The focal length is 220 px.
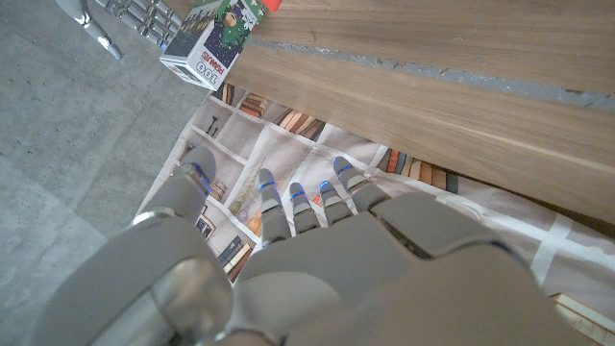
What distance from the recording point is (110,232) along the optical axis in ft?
3.038

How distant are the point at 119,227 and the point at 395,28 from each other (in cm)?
120.4

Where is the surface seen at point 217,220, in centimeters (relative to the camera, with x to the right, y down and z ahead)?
(-28.4, 13.0, 71.7)

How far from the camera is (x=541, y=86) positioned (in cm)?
21.2

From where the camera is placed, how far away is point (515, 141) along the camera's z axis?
28.7 cm

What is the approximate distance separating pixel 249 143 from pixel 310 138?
236 millimetres

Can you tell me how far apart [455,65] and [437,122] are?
11.6 cm

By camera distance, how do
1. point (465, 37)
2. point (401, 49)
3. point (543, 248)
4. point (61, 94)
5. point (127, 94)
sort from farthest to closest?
1. point (127, 94)
2. point (61, 94)
3. point (543, 248)
4. point (401, 49)
5. point (465, 37)

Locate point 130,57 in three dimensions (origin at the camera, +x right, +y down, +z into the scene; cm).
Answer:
(-60.6, -39.0, 75.6)

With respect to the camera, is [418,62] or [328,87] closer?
[418,62]

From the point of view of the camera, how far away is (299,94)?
0.576 metres

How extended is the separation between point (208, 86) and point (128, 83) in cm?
67.9

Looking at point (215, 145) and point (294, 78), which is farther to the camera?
point (215, 145)

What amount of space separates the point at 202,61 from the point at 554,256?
59.6 centimetres

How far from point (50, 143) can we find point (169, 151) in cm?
34.8

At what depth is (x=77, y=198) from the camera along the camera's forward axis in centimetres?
80.1

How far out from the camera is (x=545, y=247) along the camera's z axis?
1.122ft

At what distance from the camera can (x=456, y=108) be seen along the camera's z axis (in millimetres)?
296

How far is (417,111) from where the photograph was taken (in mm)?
350

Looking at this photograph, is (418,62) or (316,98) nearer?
(418,62)

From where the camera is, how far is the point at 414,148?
1.513 feet

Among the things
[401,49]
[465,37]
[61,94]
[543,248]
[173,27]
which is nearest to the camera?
[465,37]

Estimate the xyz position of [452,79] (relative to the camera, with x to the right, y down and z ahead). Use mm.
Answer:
(182, -110, 262)
